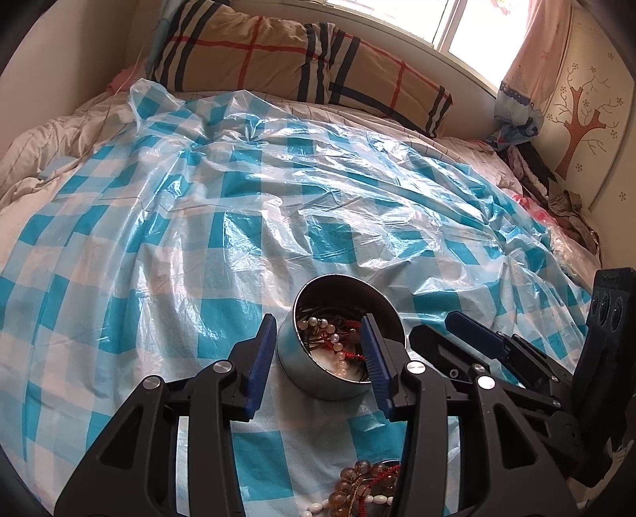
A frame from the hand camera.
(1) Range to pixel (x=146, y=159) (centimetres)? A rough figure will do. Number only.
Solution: 29
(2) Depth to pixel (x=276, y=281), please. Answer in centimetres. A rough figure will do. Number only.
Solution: 23
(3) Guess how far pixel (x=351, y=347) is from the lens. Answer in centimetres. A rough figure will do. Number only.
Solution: 20
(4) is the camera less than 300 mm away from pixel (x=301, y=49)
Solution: no
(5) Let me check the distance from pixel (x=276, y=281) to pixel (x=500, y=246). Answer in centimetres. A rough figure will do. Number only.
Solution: 46
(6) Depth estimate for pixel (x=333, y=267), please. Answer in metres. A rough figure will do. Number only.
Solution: 0.27
